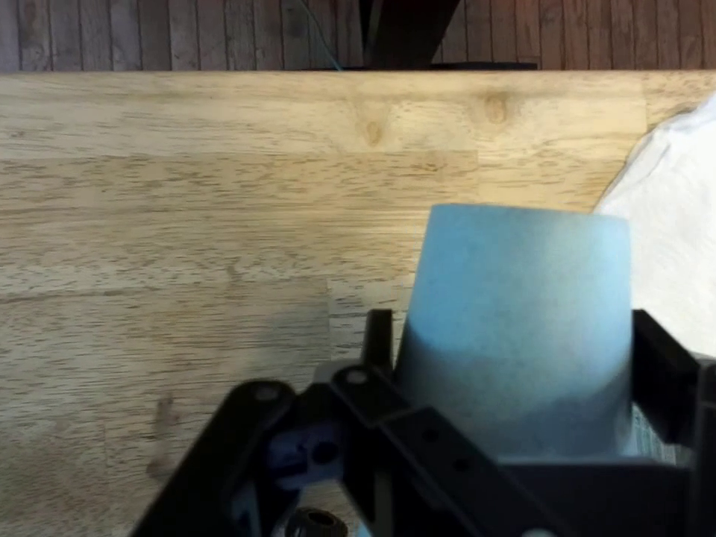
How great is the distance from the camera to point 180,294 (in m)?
0.281

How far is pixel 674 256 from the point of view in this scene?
0.957 feet

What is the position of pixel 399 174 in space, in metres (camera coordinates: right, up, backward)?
(0.022, 0.049, -0.287)

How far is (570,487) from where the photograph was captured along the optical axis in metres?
0.087

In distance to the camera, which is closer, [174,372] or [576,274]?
[576,274]

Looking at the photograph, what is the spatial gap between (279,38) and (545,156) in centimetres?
102.2

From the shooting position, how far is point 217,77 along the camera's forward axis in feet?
0.928

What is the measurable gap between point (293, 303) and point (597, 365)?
0.599 feet

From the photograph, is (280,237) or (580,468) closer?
(580,468)

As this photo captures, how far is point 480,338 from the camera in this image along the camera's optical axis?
0.414 feet

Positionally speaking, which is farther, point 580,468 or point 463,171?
point 463,171

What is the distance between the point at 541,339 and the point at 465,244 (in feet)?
0.096

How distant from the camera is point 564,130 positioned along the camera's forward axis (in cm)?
29.0

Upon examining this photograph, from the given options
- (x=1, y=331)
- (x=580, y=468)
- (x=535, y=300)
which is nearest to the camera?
(x=580, y=468)

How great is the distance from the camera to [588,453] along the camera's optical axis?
123 millimetres

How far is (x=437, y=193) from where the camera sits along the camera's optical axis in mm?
288

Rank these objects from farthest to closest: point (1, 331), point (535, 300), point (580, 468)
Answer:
point (1, 331) → point (535, 300) → point (580, 468)

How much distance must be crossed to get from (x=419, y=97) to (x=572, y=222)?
0.181m

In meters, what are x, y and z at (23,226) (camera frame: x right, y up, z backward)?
(-0.159, 0.020, -0.277)

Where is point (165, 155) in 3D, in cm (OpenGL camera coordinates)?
(-9.5, 5.6, -28.1)

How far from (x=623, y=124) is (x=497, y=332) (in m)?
0.223

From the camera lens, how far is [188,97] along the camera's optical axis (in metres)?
0.282
